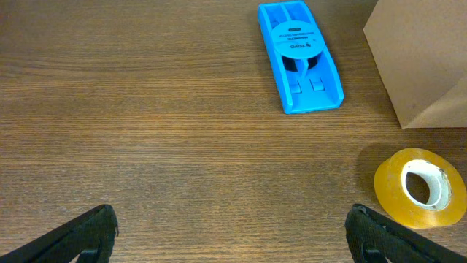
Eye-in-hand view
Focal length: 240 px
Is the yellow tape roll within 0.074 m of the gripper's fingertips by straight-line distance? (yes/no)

no

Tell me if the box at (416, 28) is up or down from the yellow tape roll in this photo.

up

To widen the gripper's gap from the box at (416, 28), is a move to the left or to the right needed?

left

